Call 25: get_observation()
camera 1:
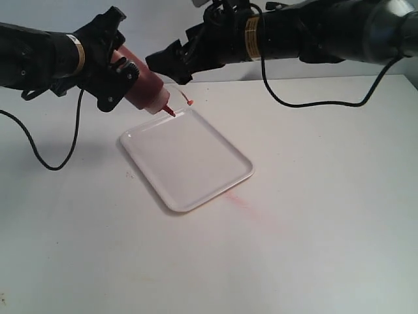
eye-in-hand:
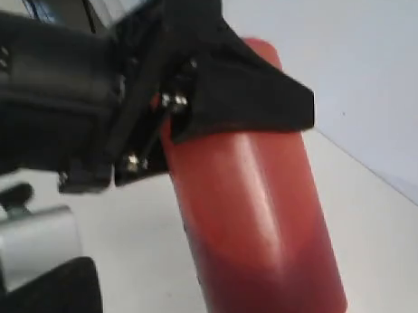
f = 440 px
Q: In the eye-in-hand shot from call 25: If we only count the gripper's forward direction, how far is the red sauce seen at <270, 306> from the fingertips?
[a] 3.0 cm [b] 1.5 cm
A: [a]
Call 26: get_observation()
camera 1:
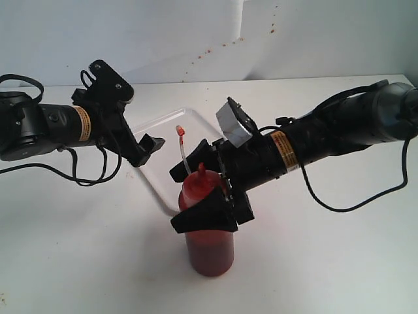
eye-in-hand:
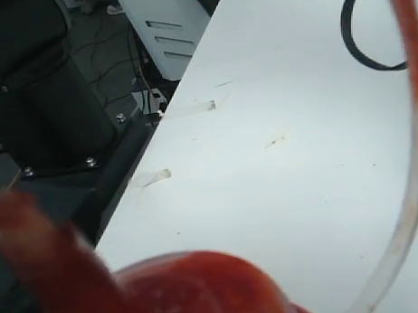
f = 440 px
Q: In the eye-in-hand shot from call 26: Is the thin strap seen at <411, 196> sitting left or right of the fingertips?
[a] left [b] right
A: [b]
